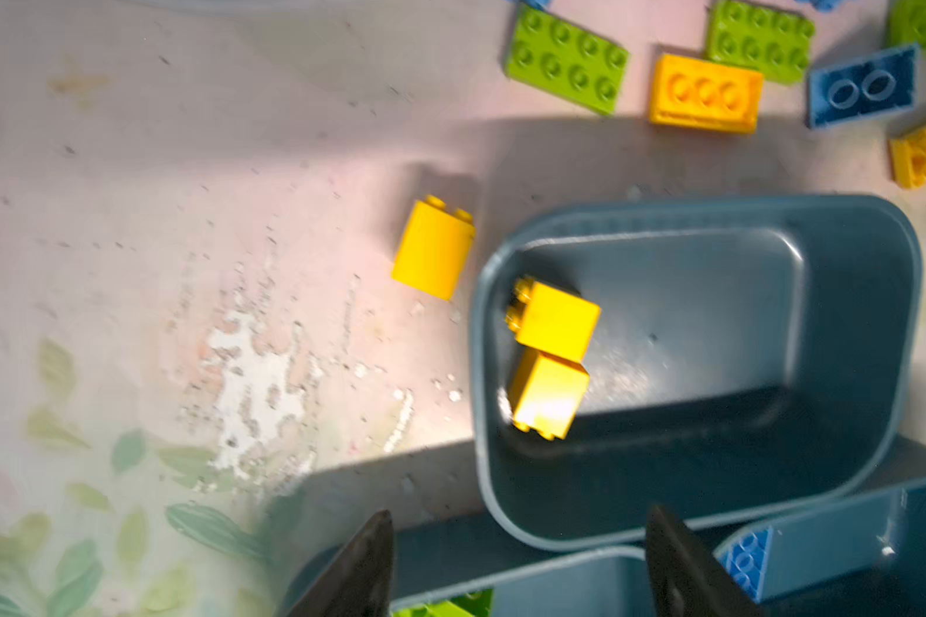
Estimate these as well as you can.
Q: Where would you grab the small blue brick at (864, 88), its left or right side, to pull it out toward the nearest side edge of the image?
A: right
Q: Was the camera aimed too far left to have the dark teal shallow plastic tray at (746, 361) centred?
A: yes
